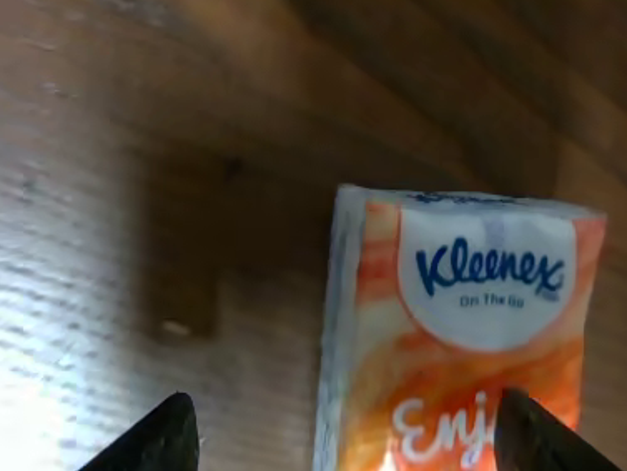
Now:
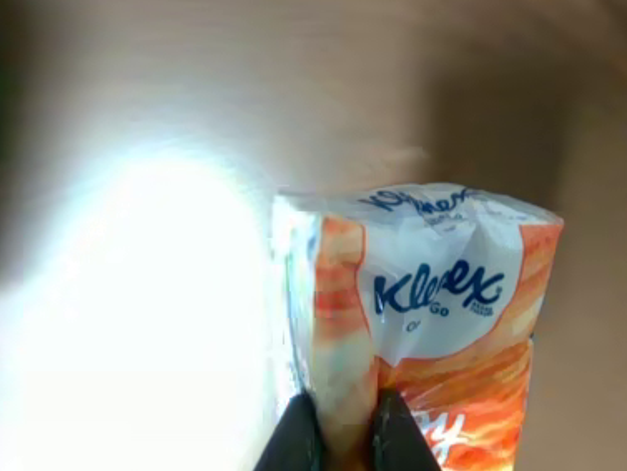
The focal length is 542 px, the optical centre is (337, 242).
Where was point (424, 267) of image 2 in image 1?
moved
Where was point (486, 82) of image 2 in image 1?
[279, 207]
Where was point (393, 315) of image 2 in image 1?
moved
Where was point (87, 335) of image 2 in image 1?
out of view
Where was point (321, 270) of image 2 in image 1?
moved
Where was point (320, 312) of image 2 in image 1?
moved
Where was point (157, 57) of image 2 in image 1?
out of view
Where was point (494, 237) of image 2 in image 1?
moved
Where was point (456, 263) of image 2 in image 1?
moved
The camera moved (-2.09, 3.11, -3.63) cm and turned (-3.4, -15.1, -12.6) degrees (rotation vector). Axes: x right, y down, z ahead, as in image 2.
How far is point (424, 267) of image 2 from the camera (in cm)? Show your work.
Match in image 1: it moved, so can't triangulate
Depth by eye ≈ 8.5 cm
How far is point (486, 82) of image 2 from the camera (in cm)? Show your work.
Match in image 1: (279, 207)
Lens distortion: small
Without the rotation = (279, 207) rotated by (3.4, 15.1, 12.6) degrees = (435, 178)
Shift in y = 178 - 82 = 96 px
Pixels from centre = 178 - 242 = -64 px
Depth = (focal length · move down - pixels from centre · move ahead) / shift = (542 · 3.11 - (-64) · (-3.63)) / 96 = (1685.62 - 232.32) / 96 = 1453.3 / 96 = 15.1 cm
